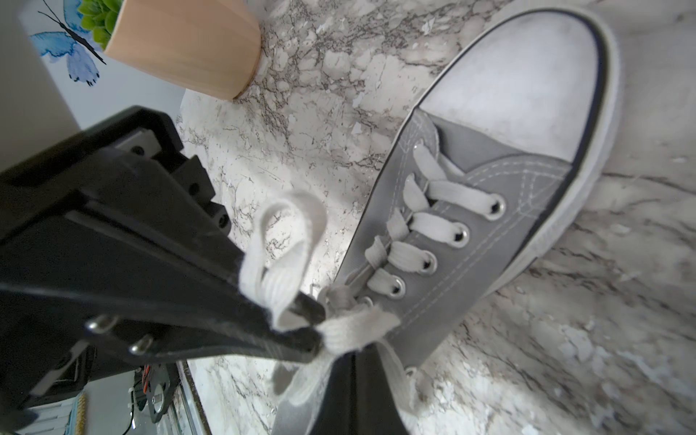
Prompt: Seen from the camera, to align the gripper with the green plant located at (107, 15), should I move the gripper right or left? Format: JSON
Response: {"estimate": "left"}

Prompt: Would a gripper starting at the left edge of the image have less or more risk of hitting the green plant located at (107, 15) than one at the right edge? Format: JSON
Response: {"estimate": "more"}

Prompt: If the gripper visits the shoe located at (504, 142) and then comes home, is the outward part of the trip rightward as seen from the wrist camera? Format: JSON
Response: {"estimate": "yes"}

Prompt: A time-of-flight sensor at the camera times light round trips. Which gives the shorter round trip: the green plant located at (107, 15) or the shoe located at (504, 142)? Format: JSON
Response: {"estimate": "the shoe"}

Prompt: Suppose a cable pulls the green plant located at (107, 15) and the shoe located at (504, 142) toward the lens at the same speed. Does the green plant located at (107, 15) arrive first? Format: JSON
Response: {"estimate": "no"}

